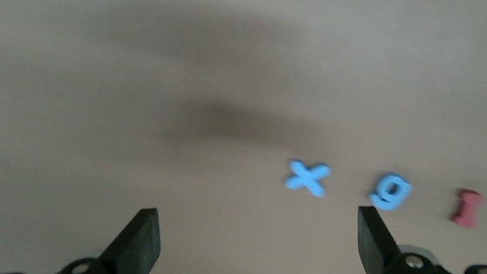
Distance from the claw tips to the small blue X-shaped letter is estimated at 129 mm.
